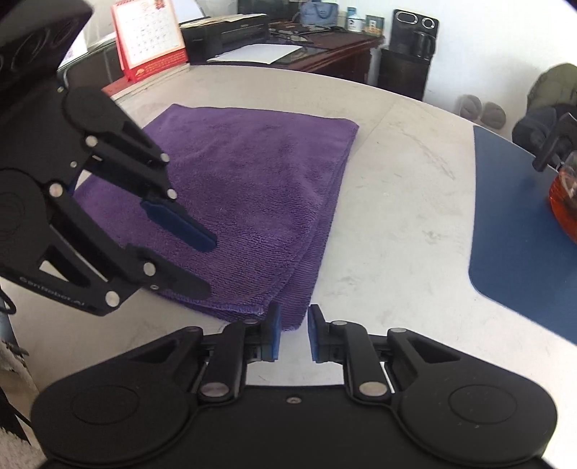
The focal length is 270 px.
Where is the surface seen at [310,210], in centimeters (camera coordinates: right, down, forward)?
(1.4, -3.3, 23.6)

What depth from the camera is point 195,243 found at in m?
0.170

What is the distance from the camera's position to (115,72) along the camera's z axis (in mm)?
539

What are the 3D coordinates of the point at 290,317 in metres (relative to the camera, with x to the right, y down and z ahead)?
(-0.003, 0.047, 0.179)

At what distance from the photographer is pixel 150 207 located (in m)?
0.142

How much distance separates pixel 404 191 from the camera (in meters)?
0.265

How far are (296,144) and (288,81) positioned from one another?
28.2 cm

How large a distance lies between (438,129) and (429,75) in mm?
1620

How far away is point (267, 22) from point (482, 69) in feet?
4.631

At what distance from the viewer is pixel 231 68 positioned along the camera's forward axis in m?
0.573

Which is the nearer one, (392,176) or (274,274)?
(274,274)

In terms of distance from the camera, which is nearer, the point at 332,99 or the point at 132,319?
the point at 132,319

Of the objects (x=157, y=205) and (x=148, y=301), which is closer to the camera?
(x=157, y=205)

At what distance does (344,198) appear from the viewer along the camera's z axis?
0.843 ft

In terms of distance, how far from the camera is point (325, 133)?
32.5cm

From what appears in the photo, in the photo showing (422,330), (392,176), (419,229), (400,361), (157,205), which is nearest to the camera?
(400,361)

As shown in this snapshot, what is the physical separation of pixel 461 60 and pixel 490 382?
2.022m

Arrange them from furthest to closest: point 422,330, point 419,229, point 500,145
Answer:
point 500,145, point 419,229, point 422,330

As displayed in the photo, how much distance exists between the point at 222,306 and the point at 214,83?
52.4cm

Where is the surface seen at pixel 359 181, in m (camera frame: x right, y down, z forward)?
(0.069, -0.070, 0.273)

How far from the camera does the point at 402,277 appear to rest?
202 millimetres

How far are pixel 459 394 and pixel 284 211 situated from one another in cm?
20.8

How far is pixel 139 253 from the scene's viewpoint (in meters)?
0.123
